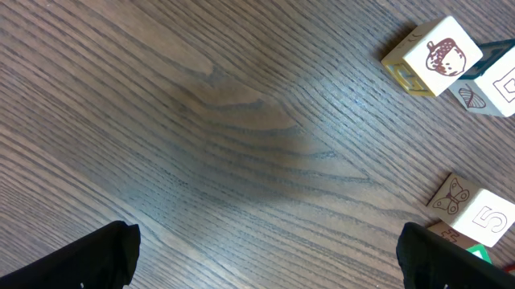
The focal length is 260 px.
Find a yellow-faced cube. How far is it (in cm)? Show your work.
Location: (437, 53)
Endpoints: (410, 32), (453, 81)
Size in pixels = sqrt((453 - 410)^2 + (81 - 32)^2) = 65 px
Physical size: about 3.7 cm
Depth = focal length * physical size / size in pixels = 260 * 3.7 / 65 = 14.8 cm
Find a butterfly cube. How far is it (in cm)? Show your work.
Location: (475, 211)
Endpoints: (460, 232), (483, 189)
Size in pixels = sqrt((483 - 460)^2 + (232 - 189)^2) = 49 px
Physical size: about 3.0 cm
Depth = focal length * physical size / size in pixels = 260 * 3.0 / 49 = 15.9 cm
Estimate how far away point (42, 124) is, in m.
0.18
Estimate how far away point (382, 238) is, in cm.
19.8
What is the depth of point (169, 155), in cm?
18.7
